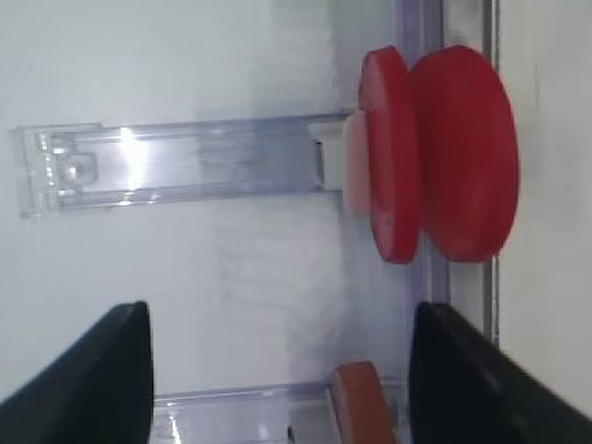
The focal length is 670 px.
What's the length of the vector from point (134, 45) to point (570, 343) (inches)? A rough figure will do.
9
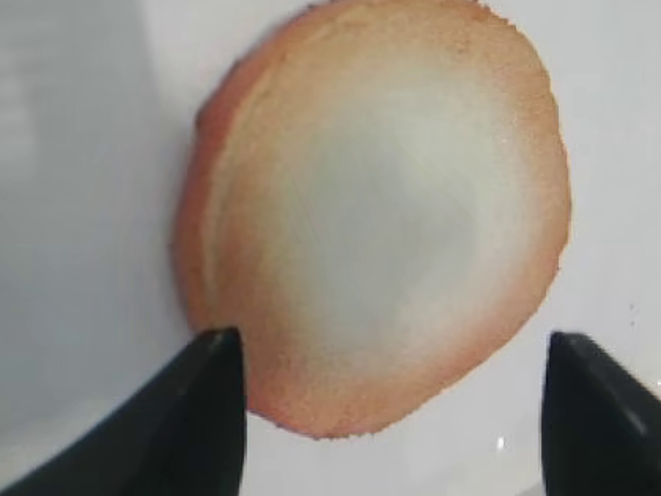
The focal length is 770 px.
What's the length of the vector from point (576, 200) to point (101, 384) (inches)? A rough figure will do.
5
